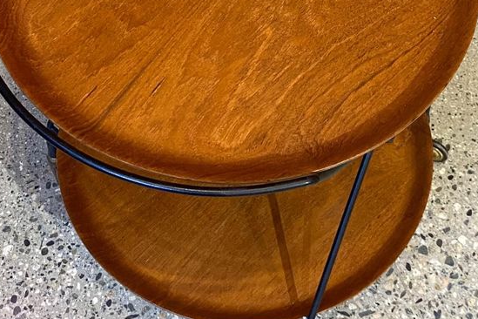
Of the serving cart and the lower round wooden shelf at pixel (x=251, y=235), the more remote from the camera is the lower round wooden shelf.
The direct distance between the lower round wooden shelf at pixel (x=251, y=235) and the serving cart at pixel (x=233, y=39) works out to 0.32 m.
